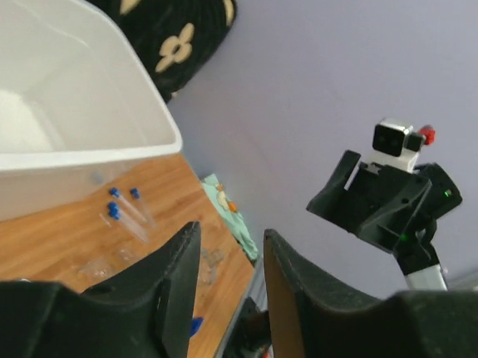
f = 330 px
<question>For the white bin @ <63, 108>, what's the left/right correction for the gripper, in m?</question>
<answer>For the white bin @ <63, 108>: 0.262 m to the left.</answer>
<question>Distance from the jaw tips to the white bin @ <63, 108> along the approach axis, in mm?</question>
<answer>I'd say 320 mm.</answer>
